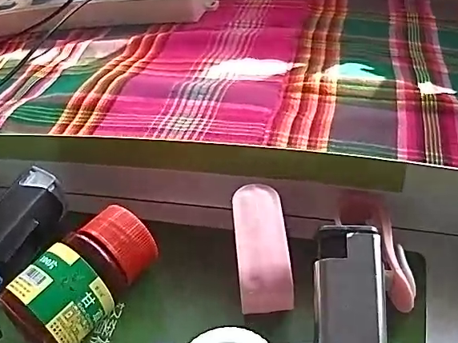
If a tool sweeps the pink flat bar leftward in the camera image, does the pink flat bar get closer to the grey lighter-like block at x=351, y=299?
no
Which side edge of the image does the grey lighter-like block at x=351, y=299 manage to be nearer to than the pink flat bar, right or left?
right
